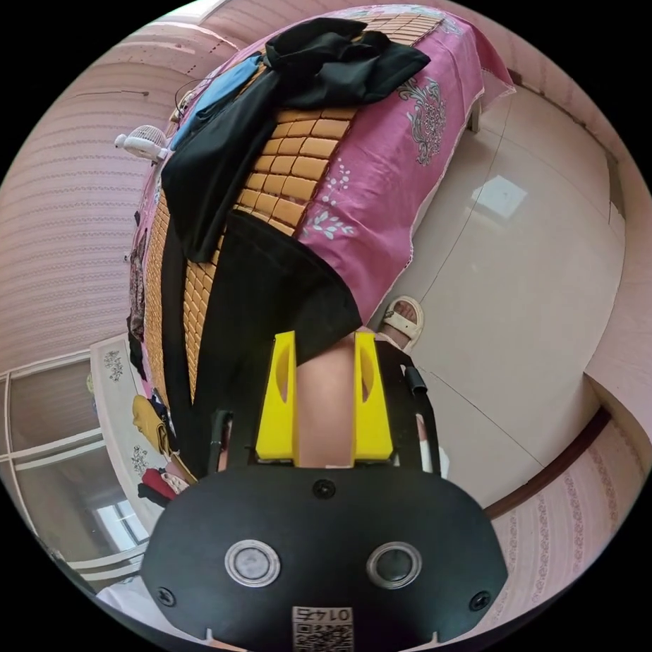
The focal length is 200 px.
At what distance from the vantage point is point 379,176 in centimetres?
15.1

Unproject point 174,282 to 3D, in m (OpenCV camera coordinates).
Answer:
(-0.313, -0.092, 0.334)

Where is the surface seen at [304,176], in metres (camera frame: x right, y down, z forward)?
(-0.019, -0.134, 0.149)

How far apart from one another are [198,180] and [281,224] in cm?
15.6

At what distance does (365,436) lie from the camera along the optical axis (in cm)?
6.1

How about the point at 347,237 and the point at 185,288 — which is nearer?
the point at 347,237

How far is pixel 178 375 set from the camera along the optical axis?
1.345 ft

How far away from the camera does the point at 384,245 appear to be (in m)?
0.197

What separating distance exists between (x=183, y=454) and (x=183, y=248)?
38.54 inches

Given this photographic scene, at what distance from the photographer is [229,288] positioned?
0.216 meters

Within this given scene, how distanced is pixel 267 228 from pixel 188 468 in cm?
110.3

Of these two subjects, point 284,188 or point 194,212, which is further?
point 194,212

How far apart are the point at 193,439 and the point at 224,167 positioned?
2.179ft

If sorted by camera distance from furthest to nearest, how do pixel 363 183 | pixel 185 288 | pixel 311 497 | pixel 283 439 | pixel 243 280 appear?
pixel 185 288 > pixel 243 280 > pixel 363 183 > pixel 283 439 > pixel 311 497

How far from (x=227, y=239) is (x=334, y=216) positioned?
13.8cm

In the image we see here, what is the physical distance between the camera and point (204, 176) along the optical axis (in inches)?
7.15

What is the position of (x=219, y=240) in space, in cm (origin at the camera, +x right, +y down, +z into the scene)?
(-14.5, -11.7, 23.5)

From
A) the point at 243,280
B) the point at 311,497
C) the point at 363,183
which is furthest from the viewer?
the point at 243,280

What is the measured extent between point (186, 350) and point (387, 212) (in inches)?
17.75

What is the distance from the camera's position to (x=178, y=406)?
1.579 ft

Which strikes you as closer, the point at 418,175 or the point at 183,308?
the point at 418,175

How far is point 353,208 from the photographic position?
0.163 m

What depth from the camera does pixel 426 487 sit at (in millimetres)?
39
